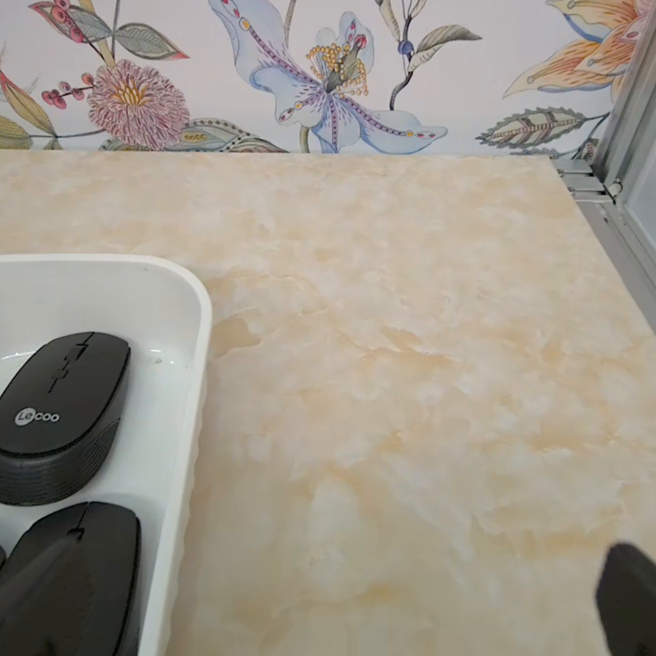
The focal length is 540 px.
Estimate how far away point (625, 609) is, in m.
0.089
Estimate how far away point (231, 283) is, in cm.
38.3
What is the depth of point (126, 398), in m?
0.300
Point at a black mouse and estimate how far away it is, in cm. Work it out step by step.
Pixel: (51, 427)
Edges: (31, 504), (76, 333)
Span in the image = √((76 − 31)² + (504 − 333)²) = 177 px
Real span ≈ 9.2 cm
Distance = focal length × real span / span in the image = 540 × 9.2 / 177 = 28.1 cm
